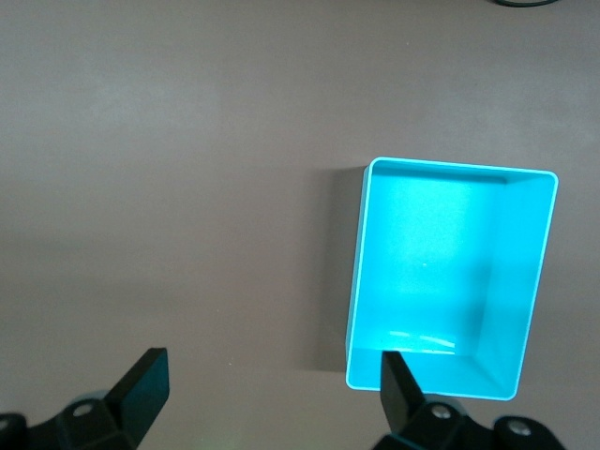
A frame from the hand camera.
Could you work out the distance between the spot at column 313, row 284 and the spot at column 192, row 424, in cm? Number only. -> 33.2
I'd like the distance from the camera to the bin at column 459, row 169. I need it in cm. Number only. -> 49.4
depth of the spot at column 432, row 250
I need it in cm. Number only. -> 57.3
